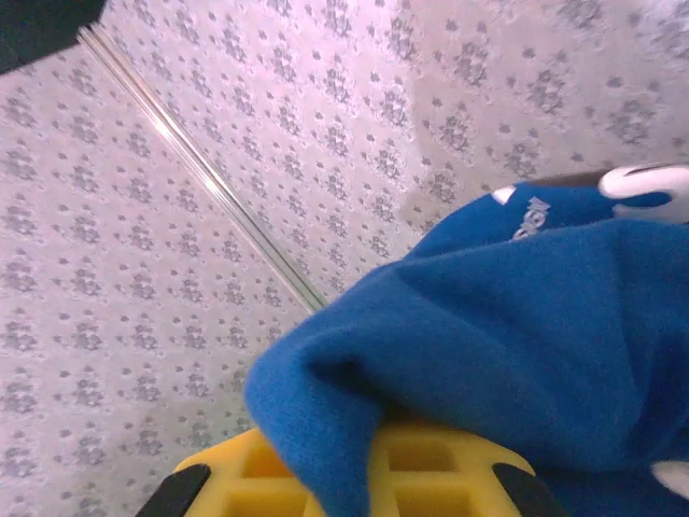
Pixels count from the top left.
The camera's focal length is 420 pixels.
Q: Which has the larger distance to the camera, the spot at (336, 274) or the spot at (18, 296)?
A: The spot at (336, 274).
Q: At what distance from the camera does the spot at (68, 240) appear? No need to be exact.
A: 673 millimetres.
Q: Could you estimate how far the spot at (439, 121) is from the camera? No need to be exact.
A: 527 millimetres.
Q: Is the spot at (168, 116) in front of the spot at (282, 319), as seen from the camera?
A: Yes.
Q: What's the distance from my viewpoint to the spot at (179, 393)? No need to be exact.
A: 740 millimetres.
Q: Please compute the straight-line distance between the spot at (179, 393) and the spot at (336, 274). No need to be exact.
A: 368 millimetres.
